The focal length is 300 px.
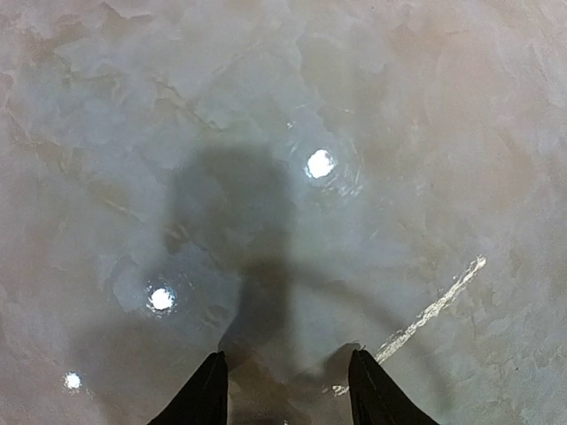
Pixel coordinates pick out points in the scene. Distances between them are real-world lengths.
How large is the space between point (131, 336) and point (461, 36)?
0.169 meters

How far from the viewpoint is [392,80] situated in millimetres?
91

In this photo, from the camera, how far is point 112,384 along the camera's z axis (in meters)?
0.095

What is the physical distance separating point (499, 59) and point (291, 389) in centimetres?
15.3

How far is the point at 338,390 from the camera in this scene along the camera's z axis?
0.097 meters

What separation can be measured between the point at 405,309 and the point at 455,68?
0.090 meters

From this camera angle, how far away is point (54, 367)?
9.4cm

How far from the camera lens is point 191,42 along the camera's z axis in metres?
0.088

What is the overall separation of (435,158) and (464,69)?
3.9 cm

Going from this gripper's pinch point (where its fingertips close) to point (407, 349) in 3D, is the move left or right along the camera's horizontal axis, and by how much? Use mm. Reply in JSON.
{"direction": "right", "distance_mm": 44}

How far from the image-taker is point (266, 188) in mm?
92

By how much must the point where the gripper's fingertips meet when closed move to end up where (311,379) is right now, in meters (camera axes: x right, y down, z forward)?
(0.008, 0.007, 0.003)

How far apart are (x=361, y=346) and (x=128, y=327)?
0.083 metres

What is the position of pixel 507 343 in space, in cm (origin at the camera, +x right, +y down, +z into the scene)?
(9.8, 5.8, 9.9)

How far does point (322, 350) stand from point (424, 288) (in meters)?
0.041

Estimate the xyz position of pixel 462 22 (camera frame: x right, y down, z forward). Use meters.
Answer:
(0.071, -0.076, 0.090)

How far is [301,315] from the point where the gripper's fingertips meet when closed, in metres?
0.019

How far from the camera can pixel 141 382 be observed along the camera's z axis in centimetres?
9.5

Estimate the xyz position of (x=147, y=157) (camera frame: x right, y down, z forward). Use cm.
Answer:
(-4.4, -1.8, 9.0)

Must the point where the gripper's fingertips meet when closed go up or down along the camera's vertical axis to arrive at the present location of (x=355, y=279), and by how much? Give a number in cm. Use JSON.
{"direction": "up", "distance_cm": 3.1}

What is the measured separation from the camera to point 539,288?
9.8 centimetres

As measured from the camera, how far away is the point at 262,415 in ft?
0.319
